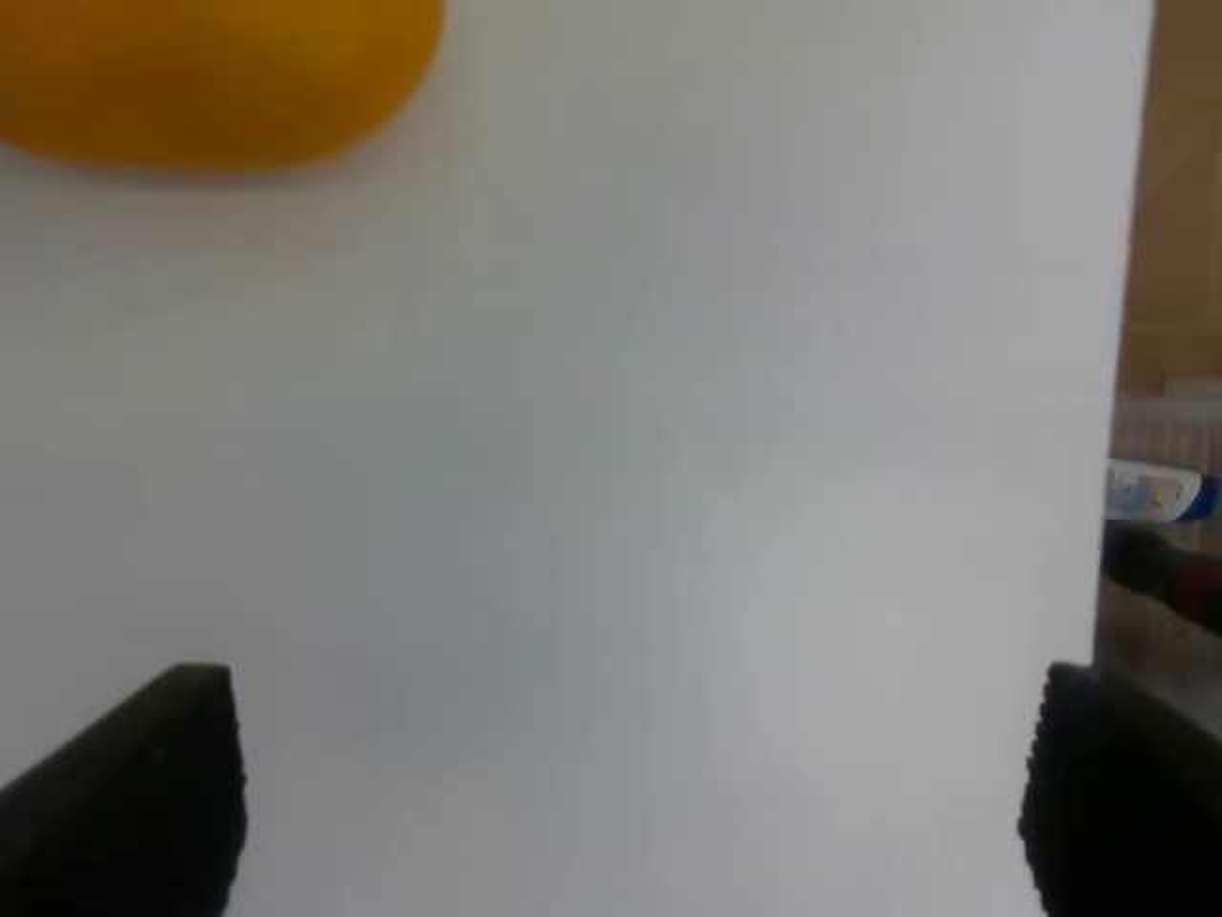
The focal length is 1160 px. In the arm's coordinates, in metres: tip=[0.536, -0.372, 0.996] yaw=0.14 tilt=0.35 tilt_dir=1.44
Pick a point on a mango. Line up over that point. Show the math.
Mango: at (201, 73)
Where the gripper would land: (519, 511)
Error right in the picture ≈ -0.080 m
Error up in the picture ≈ 0.113 m
Picture right, in the arm's axes = (cos(yaw), sin(yaw)) = (cos(0.14), sin(0.14)) = (0.990, 0.140)
Picture up, in the arm's axes = (-sin(yaw), cos(yaw)) = (-0.140, 0.990)
Move = error right × picture right + error up × picture up = -0.080 × (0.990, 0.140) + 0.113 × (-0.140, 0.990) = (-0.095, 0.101) m
New position = tip + move = (0.536, -0.372) + (-0.095, 0.101) = (0.441, -0.271) m
Length of the move = √((-0.095)² + 0.101²) = 0.139 m
Lined up to begin with (within 0.02 m)? 0.139 ≥ 0.02, so no
